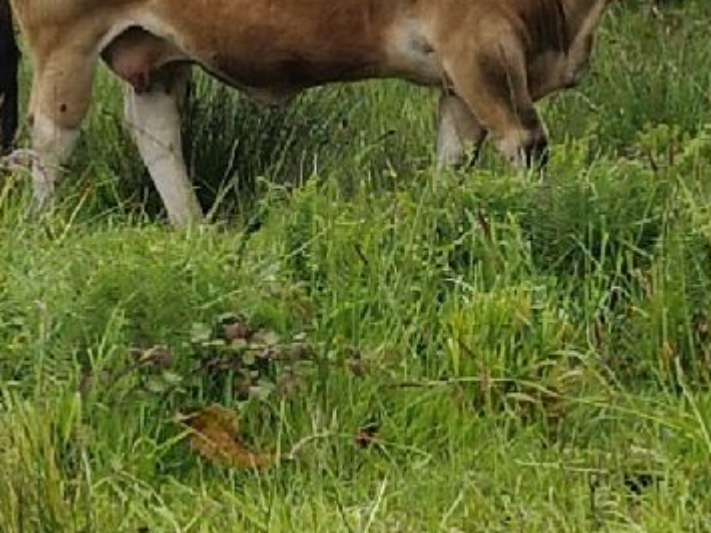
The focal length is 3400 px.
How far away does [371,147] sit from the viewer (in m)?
7.58

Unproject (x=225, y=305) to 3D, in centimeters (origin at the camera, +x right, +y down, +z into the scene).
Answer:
(-21, 6, 549)

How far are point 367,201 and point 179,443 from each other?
51.4 inches

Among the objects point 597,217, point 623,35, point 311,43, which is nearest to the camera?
point 597,217

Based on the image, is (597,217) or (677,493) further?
(597,217)

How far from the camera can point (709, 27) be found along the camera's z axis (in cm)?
1078

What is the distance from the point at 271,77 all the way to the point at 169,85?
0.40 meters

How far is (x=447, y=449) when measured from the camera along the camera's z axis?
5.12m

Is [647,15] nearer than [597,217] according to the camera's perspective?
No

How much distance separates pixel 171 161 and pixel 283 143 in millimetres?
318

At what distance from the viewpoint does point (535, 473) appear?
4.94 m

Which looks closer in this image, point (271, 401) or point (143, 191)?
point (271, 401)

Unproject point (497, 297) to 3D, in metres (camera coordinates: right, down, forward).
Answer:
(0.23, 0.05, 5.60)

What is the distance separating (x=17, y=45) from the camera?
807cm

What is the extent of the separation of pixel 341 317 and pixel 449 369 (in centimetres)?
26

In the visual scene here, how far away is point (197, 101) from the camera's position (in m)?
7.61

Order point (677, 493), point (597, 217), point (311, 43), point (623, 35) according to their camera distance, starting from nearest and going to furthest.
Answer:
point (677, 493) → point (597, 217) → point (311, 43) → point (623, 35)

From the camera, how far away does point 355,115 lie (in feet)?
26.6

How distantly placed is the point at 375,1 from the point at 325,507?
2.49m

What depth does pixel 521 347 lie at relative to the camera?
18.1 feet

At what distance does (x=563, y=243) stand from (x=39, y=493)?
1693 mm

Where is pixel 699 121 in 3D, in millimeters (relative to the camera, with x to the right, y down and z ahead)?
(802, -340, 8035)

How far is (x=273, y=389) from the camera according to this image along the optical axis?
509 centimetres
